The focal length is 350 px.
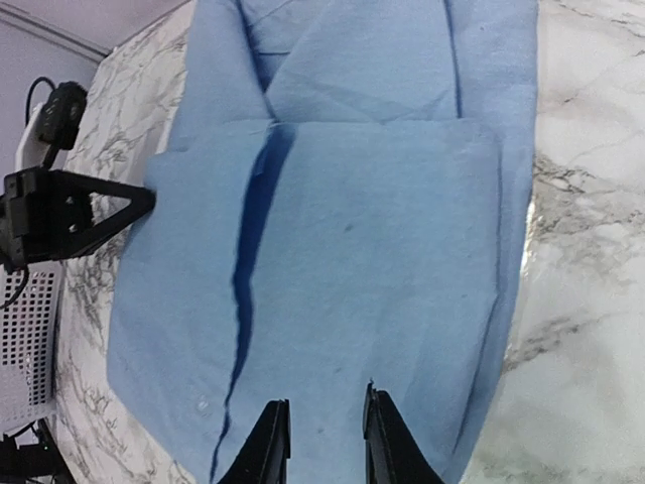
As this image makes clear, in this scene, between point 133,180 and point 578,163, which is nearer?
point 578,163

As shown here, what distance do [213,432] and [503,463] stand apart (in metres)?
0.14

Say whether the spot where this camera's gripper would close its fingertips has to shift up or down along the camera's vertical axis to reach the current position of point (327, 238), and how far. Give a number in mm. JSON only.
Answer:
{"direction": "up", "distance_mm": 52}

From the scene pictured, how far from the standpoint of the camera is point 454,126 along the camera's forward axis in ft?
0.40

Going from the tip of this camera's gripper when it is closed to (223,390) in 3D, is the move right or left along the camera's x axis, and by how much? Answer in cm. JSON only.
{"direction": "left", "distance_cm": 4.8}

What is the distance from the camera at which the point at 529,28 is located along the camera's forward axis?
0.419ft

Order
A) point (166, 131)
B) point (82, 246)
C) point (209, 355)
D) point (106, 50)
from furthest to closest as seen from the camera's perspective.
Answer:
point (106, 50), point (166, 131), point (82, 246), point (209, 355)

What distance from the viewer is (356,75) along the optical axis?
6.21 inches

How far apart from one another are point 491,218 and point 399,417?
0.08 meters

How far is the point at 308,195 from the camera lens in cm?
15.3

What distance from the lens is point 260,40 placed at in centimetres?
21.0

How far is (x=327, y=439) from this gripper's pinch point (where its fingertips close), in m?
0.06

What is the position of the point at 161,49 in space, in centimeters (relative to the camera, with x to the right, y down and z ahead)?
(-18.6, -23.2, 35.4)

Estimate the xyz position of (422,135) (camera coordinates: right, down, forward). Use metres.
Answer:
(0.043, -0.041, 0.129)

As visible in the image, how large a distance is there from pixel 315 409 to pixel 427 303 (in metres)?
0.07

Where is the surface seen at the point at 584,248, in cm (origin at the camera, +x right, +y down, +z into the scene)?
(10.5, 0.3, 10.7)

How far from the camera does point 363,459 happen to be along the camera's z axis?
0.13 metres

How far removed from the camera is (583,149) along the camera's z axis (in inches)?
4.38

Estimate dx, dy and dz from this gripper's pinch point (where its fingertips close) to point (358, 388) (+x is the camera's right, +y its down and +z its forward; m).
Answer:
(0.017, 0.011, 0.043)

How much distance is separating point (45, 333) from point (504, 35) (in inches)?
24.28

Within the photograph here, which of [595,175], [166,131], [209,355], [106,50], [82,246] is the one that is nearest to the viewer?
[595,175]

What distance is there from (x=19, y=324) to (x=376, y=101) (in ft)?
1.73

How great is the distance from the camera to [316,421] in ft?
0.46

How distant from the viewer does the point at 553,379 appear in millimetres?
105

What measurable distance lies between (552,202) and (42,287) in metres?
0.57

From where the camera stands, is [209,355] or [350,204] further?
[209,355]

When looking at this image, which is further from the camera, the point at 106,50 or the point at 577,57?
the point at 106,50
